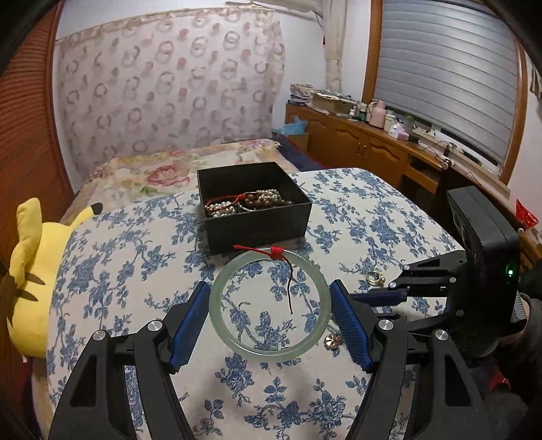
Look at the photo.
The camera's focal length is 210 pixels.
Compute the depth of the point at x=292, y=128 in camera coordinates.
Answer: 1.822 m
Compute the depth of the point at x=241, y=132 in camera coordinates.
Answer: 2.036 m
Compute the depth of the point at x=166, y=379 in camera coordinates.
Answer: 0.048 m
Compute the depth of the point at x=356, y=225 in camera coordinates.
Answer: 0.312 m
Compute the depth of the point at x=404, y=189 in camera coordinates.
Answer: 1.245 m
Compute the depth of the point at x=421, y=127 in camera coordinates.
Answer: 1.267 m
